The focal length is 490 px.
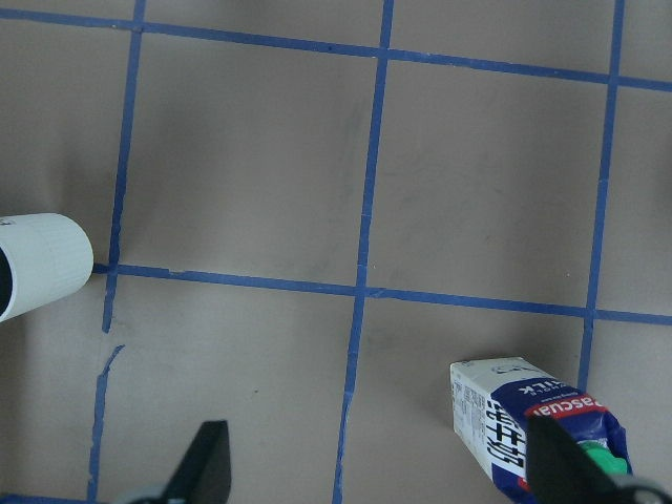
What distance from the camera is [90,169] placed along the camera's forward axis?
475 millimetres

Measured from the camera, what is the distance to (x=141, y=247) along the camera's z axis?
47.9 centimetres

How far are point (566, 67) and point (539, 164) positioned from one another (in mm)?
101

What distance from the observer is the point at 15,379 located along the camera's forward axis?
477mm

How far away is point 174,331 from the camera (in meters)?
0.482

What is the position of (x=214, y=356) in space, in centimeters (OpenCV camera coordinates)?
(-12.2, 10.3, 48.4)

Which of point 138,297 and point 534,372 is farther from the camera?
point 138,297

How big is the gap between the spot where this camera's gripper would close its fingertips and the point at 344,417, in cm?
34.8

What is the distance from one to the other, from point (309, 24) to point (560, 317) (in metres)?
0.387

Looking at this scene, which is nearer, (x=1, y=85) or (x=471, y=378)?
(x=471, y=378)

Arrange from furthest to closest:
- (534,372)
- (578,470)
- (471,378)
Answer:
(471,378)
(534,372)
(578,470)

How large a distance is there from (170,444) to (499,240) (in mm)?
386

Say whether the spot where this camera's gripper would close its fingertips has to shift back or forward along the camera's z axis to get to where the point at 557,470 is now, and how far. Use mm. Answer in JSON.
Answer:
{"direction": "back", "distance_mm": 36}

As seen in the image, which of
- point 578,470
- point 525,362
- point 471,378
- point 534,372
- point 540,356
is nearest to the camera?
point 578,470

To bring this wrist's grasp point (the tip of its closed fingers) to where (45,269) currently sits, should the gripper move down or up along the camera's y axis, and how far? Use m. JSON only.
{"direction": "up", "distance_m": 0.044}

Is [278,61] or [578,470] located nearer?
[578,470]

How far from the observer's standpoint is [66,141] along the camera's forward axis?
0.474m

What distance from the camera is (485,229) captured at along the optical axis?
492 mm

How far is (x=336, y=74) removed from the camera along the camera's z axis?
0.483 meters

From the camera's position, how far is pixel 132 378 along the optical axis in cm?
48.2

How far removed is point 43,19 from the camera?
47.0 cm

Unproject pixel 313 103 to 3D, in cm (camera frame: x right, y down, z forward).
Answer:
(-2.4, -14.7, 48.2)

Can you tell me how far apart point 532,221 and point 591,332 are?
13.0 centimetres

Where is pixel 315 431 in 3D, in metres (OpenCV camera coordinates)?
(-0.023, 0.179, 0.490)

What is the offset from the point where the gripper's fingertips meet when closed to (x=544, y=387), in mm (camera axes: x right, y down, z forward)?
(142, 44, 204)

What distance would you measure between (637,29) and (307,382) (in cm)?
49.0

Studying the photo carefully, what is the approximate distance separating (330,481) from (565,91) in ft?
1.506
